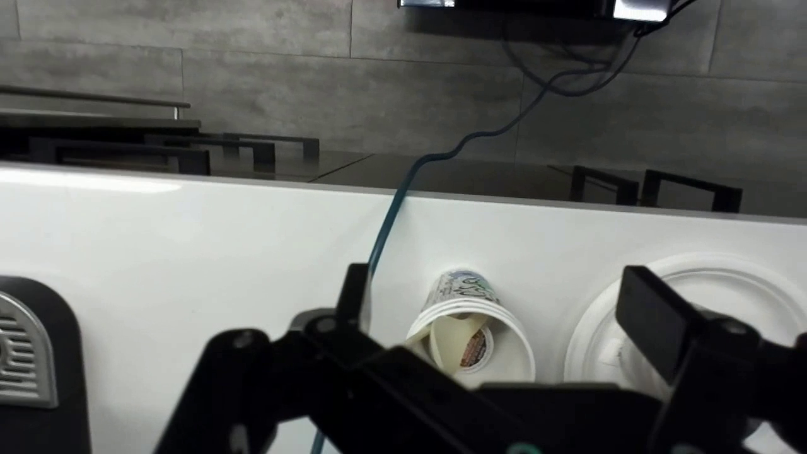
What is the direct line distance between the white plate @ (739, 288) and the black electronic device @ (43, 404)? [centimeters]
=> 64 cm
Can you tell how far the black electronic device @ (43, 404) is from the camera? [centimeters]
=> 43 cm
